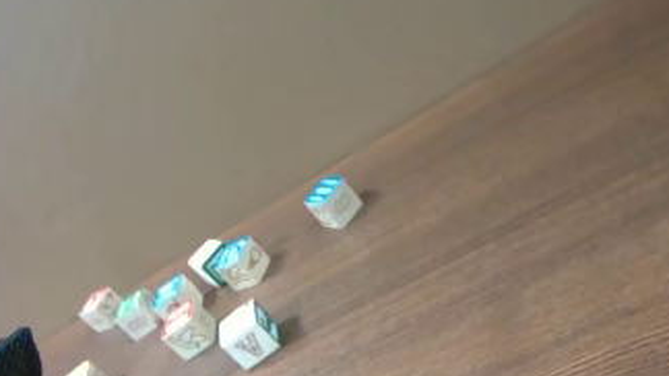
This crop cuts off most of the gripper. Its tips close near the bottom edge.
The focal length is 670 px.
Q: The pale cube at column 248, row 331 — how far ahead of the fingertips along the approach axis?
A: Still 282 mm.
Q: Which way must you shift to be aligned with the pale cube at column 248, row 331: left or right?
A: Left, no doubt.
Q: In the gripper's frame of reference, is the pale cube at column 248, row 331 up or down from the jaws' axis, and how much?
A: You'd move 244 mm down.
